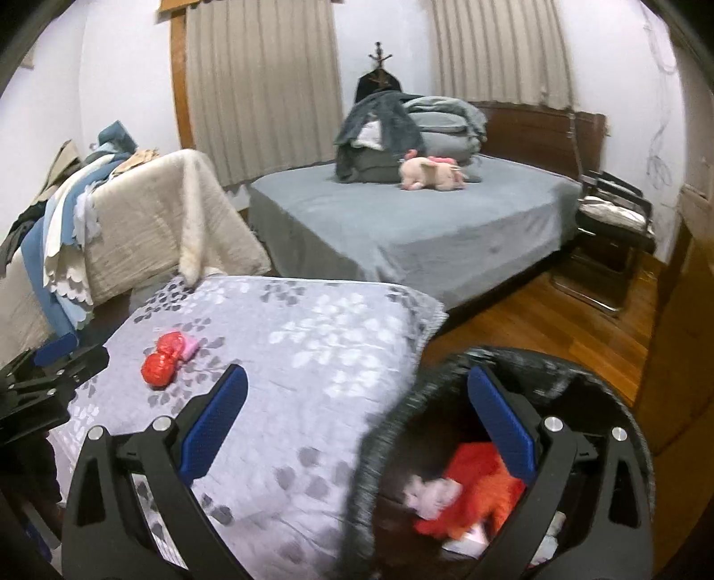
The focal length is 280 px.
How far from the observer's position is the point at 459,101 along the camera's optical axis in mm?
1081

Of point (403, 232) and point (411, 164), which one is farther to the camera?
point (411, 164)

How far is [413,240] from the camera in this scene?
739mm

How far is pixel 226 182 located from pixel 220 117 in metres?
0.626

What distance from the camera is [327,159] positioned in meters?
2.526

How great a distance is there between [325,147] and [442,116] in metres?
1.617

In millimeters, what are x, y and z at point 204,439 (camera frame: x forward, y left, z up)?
(69, 50, -47)

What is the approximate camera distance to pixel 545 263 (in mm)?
1360

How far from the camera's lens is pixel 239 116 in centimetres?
187.8

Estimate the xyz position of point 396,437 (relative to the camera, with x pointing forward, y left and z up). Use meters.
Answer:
(0.209, -0.032, -0.124)

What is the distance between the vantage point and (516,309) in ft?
3.604

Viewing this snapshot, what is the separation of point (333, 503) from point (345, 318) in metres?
0.257

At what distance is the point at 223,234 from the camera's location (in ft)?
2.049

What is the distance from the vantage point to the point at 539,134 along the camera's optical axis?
1574 mm

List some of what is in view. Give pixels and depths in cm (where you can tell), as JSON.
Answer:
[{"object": "black-lined trash bin", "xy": [393, 424], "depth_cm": 21.9}, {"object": "grey bed", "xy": [402, 223], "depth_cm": 79.0}, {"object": "black chair", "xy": [609, 228]}, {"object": "pink plush toy", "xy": [429, 174], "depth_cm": 110.8}]

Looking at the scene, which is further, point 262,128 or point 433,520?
point 262,128

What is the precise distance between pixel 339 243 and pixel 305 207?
396mm

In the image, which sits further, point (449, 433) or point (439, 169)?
point (439, 169)
